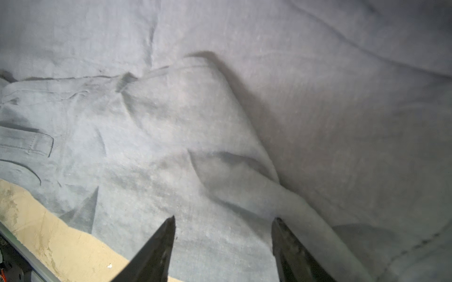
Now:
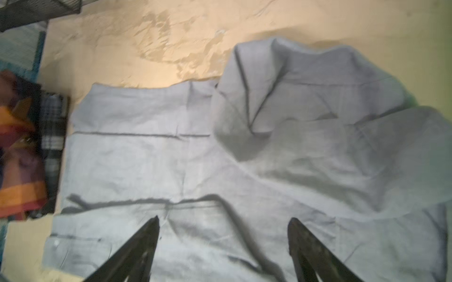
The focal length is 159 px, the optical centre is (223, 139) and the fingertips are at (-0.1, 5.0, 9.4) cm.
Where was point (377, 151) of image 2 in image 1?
out of view
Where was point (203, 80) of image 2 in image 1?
out of view
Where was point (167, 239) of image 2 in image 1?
[115, 122]
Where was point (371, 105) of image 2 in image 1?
out of view
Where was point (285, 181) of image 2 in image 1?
out of view
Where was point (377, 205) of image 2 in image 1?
out of view
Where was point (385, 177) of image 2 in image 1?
out of view
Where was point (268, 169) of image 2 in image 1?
out of view
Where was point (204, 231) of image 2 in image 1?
[181, 110]
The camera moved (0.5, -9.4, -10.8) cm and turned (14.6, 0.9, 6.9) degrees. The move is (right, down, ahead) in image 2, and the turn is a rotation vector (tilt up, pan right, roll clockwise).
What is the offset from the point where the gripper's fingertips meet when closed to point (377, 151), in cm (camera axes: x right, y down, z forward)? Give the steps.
Match in image 1: out of view, so can't triangulate
Depth by eye ≈ 15.5 cm
Right of the camera = (x − centre x) × depth ÷ focal length = (377 − 223) × 15.5 ÷ 159 = 15.0 cm
Down from the camera = (y − centre y) × depth ÷ focal length = (151 − 139) × 15.5 ÷ 159 = 1.2 cm
Offset = (right, down, depth) − fingertips = (15.0, 1.2, 15.5) − (-0.1, 5.0, 9.4) = (15.1, -3.8, 6.1) cm
Would closing now pinch that exact spot? no
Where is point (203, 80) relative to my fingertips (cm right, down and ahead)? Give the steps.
Match in image 1: out of view, so can't triangulate
Depth by eye ≈ 27.0 cm
Right of the camera ≈ -3.4 cm
Down from the camera ≈ -9.4 cm
Offset = (right, down, depth) − fingertips = (-3.4, -9.4, 27.0) − (-0.1, 5.0, 9.4) = (-3.3, -14.4, 17.6) cm
Would closing now pinch that exact spot? no
